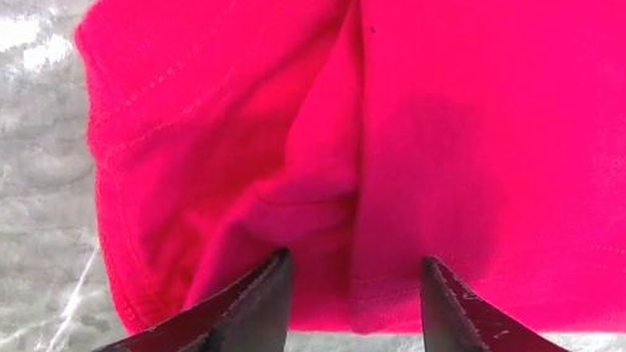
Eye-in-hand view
Q1. Which direction, left or right, aligns the end effector with the red t-shirt at (x=524, y=93)?
(A) left (B) right
A1. B

Q2. how far ahead along the gripper direction is the red t-shirt at (x=524, y=93)
(A) 2.9 cm (B) 0.9 cm (C) 1.7 cm
A2. A

